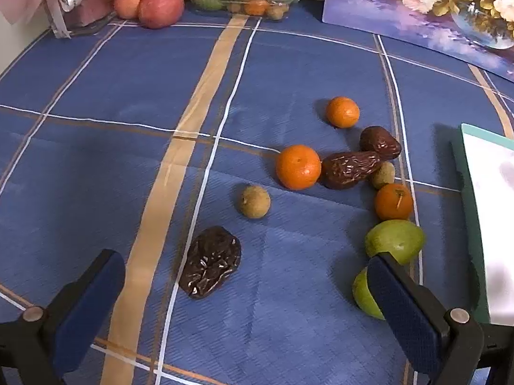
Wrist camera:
If you cut the photo in half but wanted to keep the green mango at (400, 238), which half would you throw away, right or left? -> left
If the two objects were actually the same size, which would look bigger in the image, the dark wrinkled date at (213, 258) or the red apple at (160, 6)? -> the dark wrinkled date
Would sliding the red apple rightward in the image start closing the horizontal gap to the green mango? -> yes
To drag the red apple toward the middle of the image, which side of it do you hold, left or right? -> right
Compared with the red apple, does the dark wrinkled date have more room between it and the photo's top edge? -> yes
